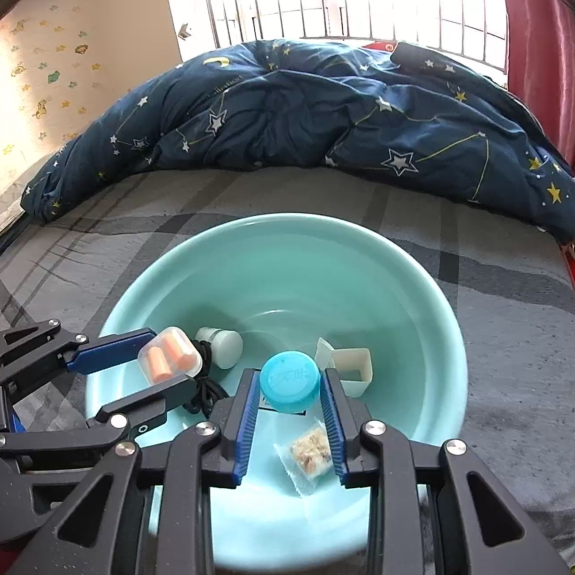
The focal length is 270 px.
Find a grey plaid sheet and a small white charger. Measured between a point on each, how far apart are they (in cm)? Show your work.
Grey plaid sheet: at (507, 319), depth ≈ 24.0 cm
Small white charger: at (221, 346), depth ≈ 24.1 cm
Gap across the image ≈ 31.5 cm
Depth gap = 24.1 - 24.0 = 0.1 cm
Straight-line distance = √(gap across the image² + depth gap²) = √(31.5² + 0.1²) = 31.5 cm
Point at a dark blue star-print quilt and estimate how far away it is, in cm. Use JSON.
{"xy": [317, 111], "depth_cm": 36.4}
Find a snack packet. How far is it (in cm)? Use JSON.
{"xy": [309, 449], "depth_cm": 18.9}
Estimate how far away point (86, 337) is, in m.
0.124
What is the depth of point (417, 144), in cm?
31.4
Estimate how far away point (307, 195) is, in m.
0.415
